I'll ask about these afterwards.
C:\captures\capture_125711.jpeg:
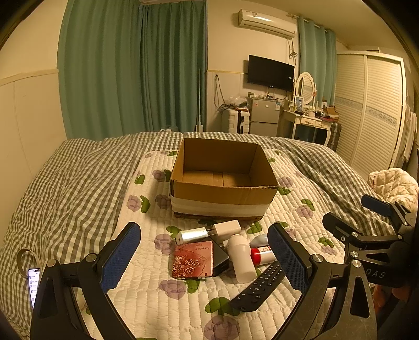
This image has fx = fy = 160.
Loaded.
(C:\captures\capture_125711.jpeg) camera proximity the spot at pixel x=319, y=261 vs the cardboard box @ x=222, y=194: The spot at pixel x=319, y=261
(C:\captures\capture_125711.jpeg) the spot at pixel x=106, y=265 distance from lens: 6cm
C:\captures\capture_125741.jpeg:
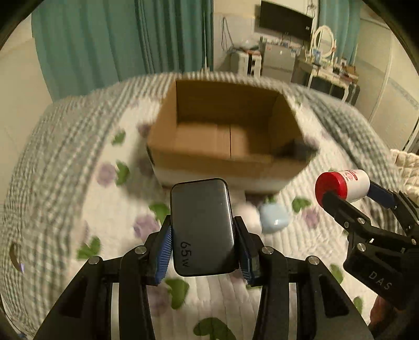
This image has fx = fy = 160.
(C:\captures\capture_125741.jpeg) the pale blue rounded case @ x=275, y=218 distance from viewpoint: 23cm
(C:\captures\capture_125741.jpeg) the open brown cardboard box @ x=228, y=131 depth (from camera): 34cm
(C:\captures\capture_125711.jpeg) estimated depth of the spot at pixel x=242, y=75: 189cm
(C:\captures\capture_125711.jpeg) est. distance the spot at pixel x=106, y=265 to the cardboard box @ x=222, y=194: 25cm
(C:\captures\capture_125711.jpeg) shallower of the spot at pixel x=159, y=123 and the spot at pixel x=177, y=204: The spot at pixel x=177, y=204
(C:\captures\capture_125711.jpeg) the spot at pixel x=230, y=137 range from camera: 70cm
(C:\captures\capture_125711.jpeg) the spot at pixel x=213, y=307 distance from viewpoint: 17cm
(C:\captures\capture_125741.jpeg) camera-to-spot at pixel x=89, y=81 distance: 81cm
